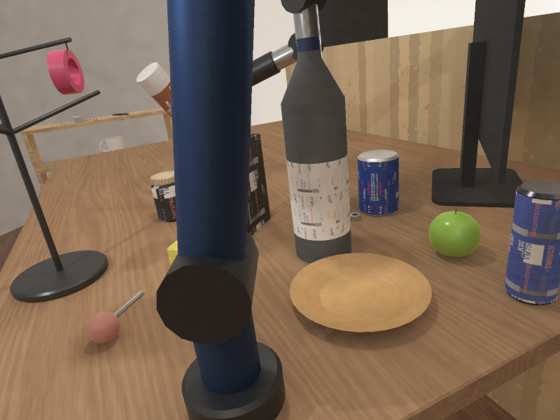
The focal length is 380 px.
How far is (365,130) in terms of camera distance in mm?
1428

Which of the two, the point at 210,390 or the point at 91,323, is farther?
the point at 91,323

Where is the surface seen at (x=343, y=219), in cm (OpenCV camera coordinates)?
(9.2, 1.4, 55.0)

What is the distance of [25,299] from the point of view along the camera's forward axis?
550 millimetres

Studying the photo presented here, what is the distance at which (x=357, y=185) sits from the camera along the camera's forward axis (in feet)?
2.900

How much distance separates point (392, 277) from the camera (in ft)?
1.640

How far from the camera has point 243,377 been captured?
31.5 centimetres

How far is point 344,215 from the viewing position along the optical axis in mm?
551

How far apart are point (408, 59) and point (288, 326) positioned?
0.997 meters

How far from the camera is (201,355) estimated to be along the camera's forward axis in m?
0.308

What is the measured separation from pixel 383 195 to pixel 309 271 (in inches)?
9.61

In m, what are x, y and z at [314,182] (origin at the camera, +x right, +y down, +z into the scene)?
(0.047, -0.038, 0.519)

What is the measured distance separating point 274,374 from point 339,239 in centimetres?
26.3

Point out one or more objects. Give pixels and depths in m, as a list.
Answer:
- jar (164, 195): 0.765 m
- monitor (486, 111): 0.641 m
- can (535, 244): 0.404 m

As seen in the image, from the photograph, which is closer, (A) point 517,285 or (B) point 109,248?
(A) point 517,285

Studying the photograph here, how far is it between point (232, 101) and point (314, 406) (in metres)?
0.270

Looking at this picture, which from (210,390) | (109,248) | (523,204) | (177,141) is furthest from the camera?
(109,248)

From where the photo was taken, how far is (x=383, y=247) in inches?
23.40
